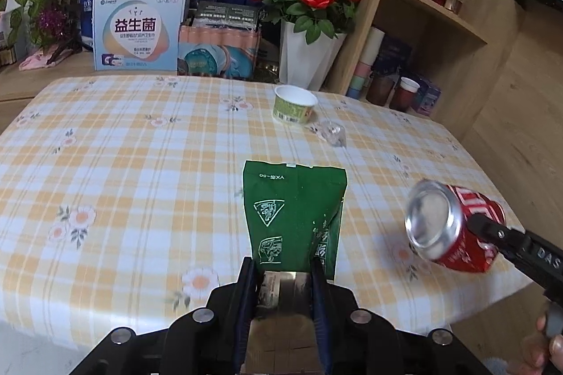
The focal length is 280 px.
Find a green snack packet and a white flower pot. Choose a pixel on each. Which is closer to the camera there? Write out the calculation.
Green snack packet: at (293, 204), depth ≈ 10.9 cm
White flower pot: at (305, 65), depth ≈ 65.2 cm
Comparison: 10.9 < 65.2
Closer: green snack packet
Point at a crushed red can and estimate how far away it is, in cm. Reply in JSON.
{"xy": [439, 209], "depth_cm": 18.6}
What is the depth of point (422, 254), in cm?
19.5
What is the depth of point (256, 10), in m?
0.667
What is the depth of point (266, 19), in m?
0.599
